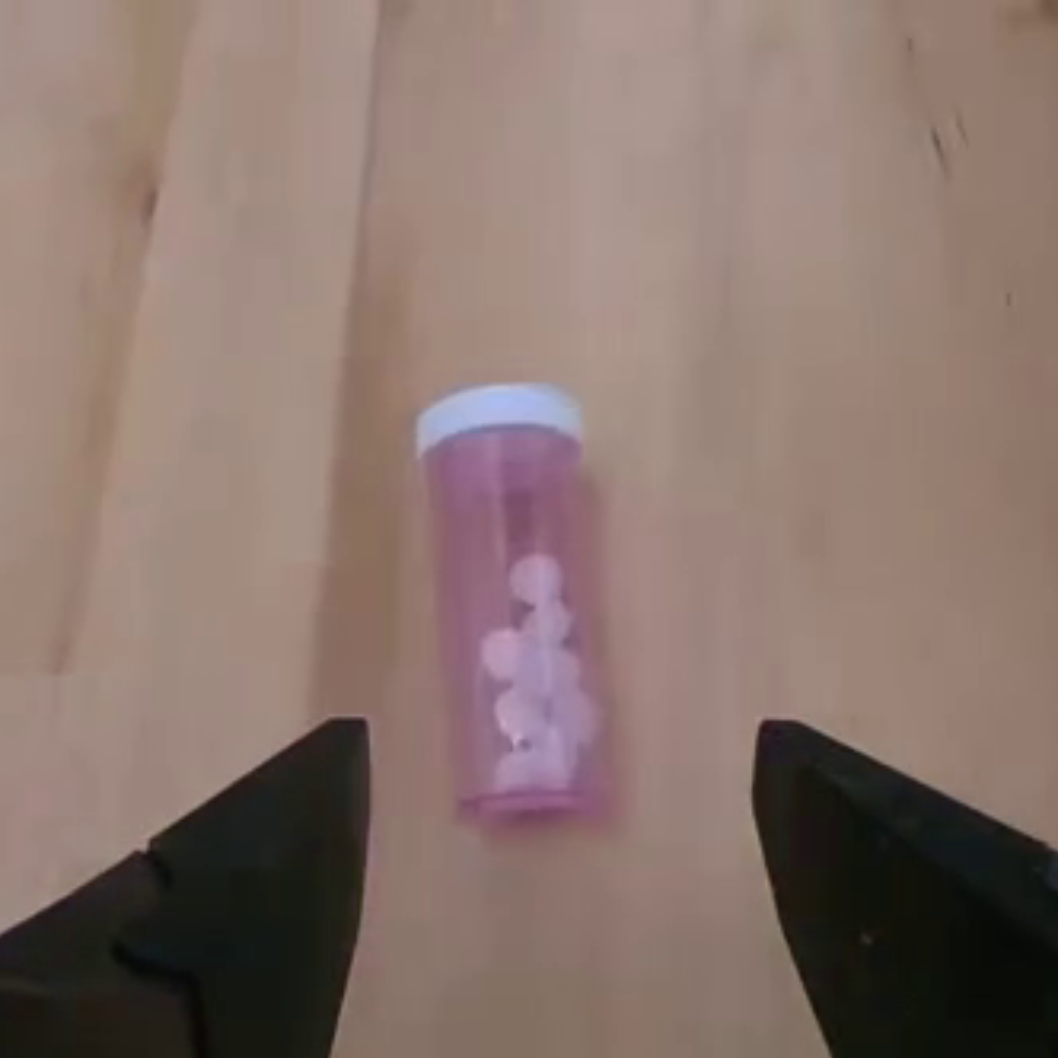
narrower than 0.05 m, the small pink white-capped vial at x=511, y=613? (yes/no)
Yes.

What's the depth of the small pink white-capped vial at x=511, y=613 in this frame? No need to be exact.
16 cm.

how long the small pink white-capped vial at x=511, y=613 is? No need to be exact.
6 cm.

